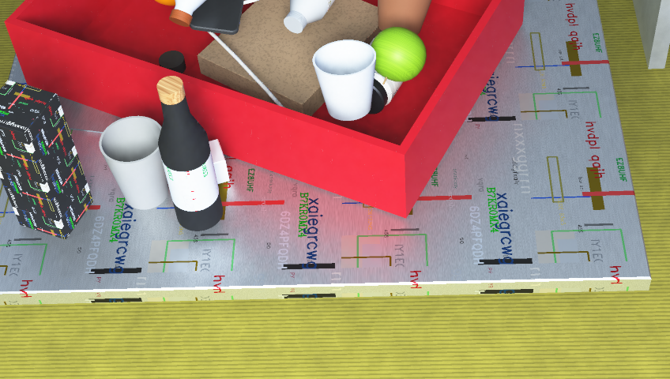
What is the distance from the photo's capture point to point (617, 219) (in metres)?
1.467

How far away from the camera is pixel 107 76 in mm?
1578

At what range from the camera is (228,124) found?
1.523 m

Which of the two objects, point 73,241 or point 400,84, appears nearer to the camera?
point 73,241

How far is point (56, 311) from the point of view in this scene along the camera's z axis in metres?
2.410

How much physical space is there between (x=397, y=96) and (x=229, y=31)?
25.1cm

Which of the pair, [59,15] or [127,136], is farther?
[59,15]

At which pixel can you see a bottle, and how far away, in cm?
[187,160], 139.6 cm

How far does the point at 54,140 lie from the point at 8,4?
1.776 metres

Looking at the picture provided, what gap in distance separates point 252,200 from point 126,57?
0.250 metres

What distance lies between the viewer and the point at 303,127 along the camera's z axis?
1.452 meters

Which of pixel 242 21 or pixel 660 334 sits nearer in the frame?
pixel 242 21

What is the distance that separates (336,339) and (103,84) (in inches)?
35.72

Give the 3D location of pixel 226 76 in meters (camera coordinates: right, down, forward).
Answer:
(-0.152, -0.158, 1.641)

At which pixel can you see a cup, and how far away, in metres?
(140, 174), 1.462 metres

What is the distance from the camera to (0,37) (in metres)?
2.975

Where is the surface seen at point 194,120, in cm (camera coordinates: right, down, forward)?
(-16.6, -8.2, 139.0)

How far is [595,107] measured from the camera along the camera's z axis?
5.231ft

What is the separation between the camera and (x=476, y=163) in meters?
1.542
